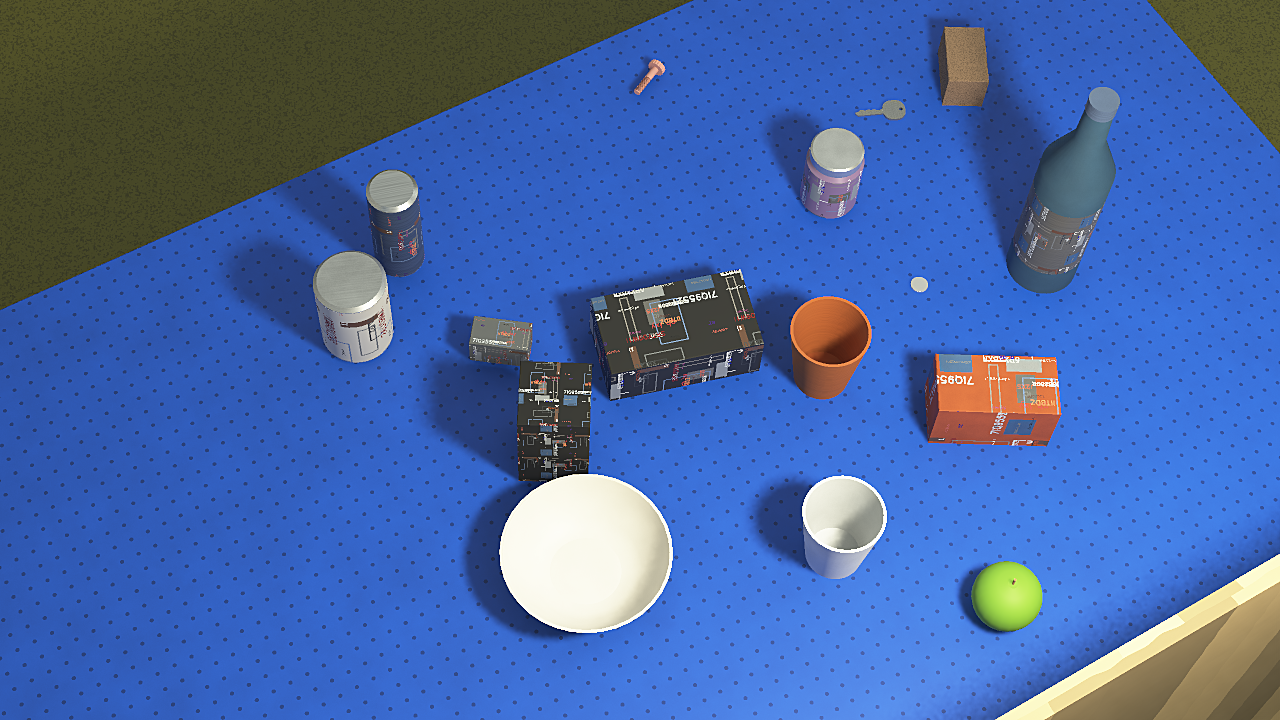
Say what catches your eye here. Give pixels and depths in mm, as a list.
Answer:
- bottle (1065, 200): 2112 mm
- box (500, 341): 2171 mm

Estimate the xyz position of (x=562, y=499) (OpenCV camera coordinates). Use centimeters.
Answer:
(-7.7, 13.9, 209.5)

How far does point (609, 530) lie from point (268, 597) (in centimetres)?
34.2

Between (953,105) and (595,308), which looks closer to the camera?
(595,308)

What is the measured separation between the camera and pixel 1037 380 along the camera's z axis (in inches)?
83.86

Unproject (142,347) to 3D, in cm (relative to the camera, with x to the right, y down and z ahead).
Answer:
(-51.9, -1.3, 219.4)

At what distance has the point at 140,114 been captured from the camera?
3138 millimetres

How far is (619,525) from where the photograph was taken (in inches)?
82.69

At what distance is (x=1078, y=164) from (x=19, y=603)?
112.4cm

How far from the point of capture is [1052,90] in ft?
7.866

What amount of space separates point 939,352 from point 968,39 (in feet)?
1.262

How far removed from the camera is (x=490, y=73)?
10.491 ft

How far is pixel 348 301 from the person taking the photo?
210.3cm

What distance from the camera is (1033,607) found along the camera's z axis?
2033 mm

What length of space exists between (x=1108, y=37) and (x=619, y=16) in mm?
1015

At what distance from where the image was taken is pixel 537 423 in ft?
6.648

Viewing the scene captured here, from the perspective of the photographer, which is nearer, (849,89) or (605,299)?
(605,299)
